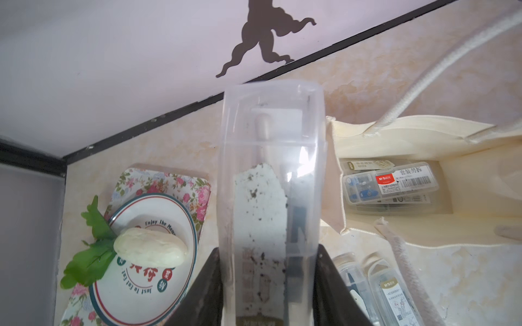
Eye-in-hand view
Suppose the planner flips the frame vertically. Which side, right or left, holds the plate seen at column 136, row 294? left
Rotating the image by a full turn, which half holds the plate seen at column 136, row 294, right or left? left
